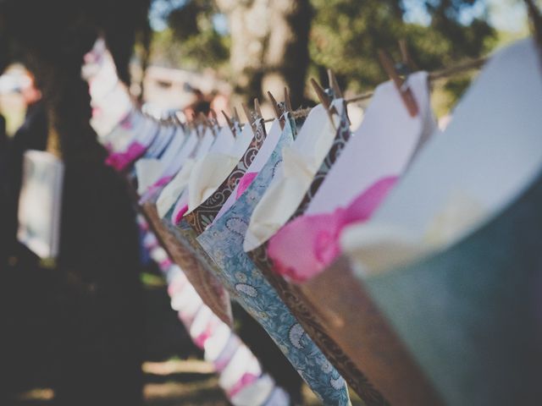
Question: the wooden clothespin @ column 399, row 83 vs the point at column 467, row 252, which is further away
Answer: the wooden clothespin @ column 399, row 83

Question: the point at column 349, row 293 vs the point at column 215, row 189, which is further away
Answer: the point at column 215, row 189

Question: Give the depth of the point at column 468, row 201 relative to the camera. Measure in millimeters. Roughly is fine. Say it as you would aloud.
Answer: seven hundred ninety-one millimetres

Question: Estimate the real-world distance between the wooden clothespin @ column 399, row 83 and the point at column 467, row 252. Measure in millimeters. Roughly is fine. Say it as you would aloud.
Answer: two hundred three millimetres

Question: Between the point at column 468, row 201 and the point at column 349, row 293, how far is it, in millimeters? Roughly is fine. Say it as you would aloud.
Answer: one hundred forty-seven millimetres

